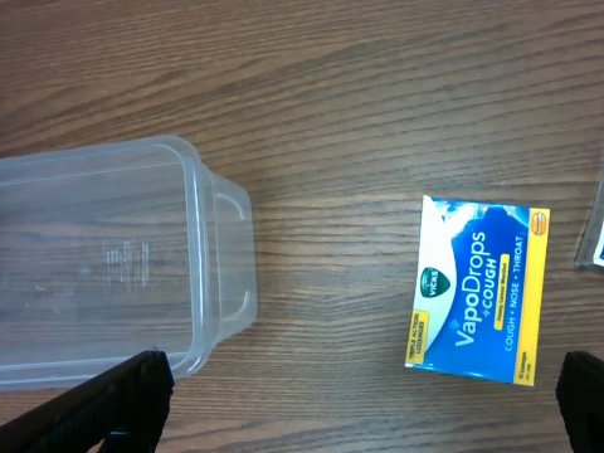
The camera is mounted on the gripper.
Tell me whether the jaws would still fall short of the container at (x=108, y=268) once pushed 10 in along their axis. No
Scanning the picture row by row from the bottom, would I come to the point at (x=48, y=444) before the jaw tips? Yes
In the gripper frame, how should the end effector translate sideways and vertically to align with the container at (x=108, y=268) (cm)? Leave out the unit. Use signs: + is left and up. [20.8, -10.1]
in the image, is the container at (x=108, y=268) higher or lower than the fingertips Higher
